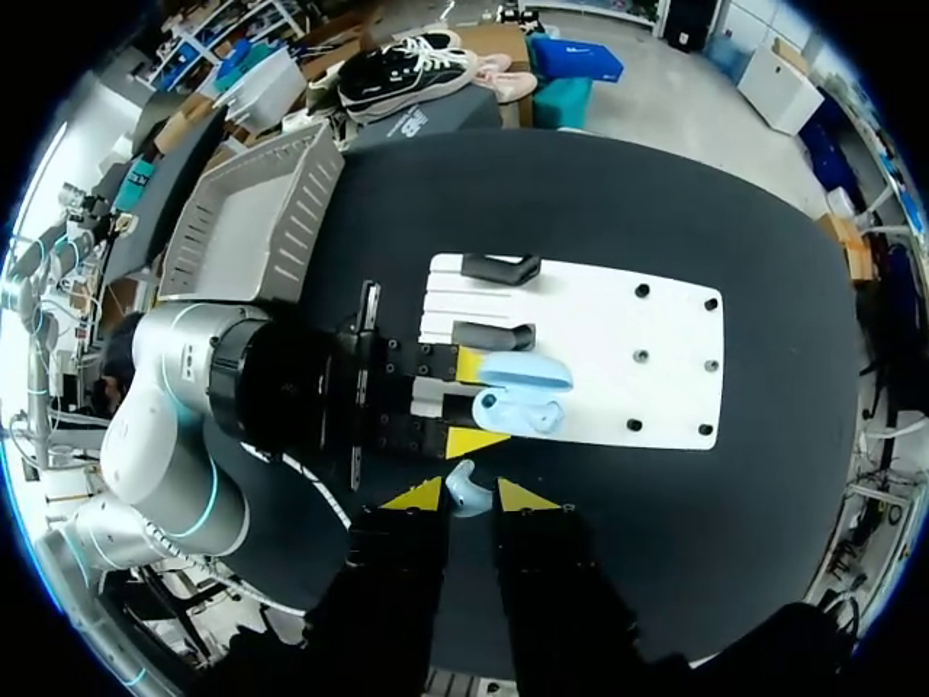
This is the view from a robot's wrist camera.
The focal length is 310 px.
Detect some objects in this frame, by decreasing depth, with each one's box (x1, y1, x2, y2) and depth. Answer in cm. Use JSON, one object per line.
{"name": "gray plastic crate", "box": [158, 126, 344, 302], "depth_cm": 36.0}
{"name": "white plastic board", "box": [420, 254, 724, 450], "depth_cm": 23.7}

